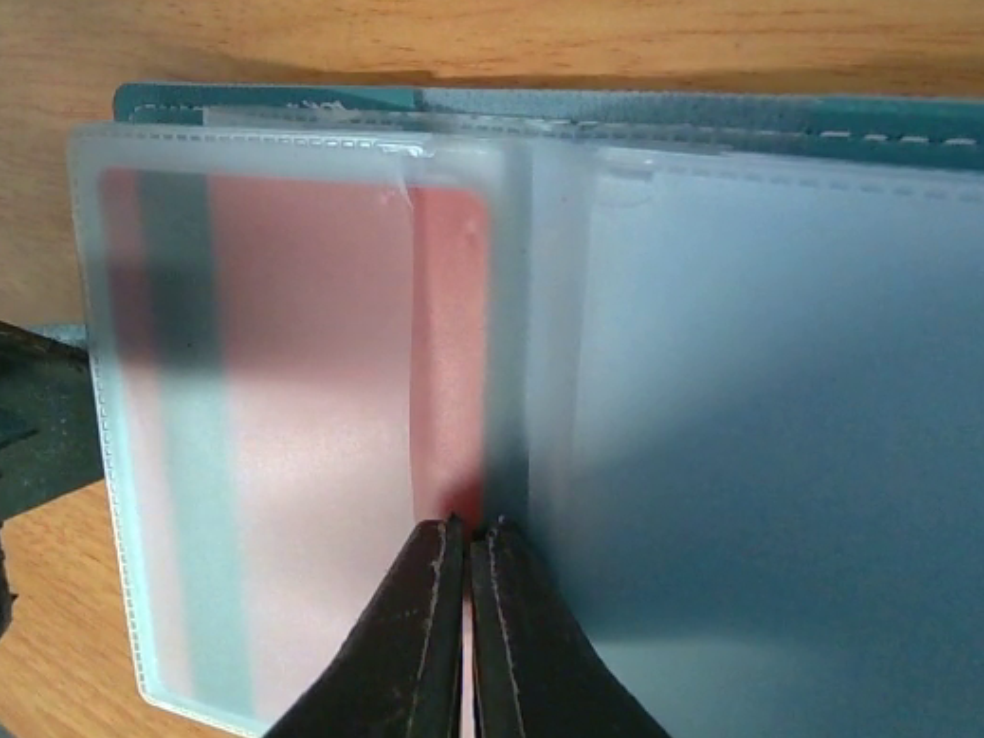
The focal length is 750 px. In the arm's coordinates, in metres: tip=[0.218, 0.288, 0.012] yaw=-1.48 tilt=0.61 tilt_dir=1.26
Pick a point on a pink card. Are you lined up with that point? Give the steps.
Pink card: pixel (315, 340)
Spot straight below the gripper: (467, 560)
Gap right in the image: about -0.020 m
Gap up in the image: about 0.028 m
Image right, in the arm's axes = (cos(yaw), sin(yaw)) = (cos(-1.48), sin(-1.48)) = (0.091, -0.996)
Image up, in the arm's axes = (-sin(yaw), cos(yaw)) = (0.996, 0.091)
Move = gap right * image right + gap up * image up = -0.020 * (0.091, -0.996) + 0.028 * (0.996, 0.091) = (0.026, 0.022) m
New position = tip + move = (0.218, 0.288) + (0.026, 0.022) = (0.244, 0.310) m
Distance to move = sqrt(0.026^2 + 0.022^2) = 0.034 m
Lined up (within 0.02 m)? 0.034 >= 0.02, so no
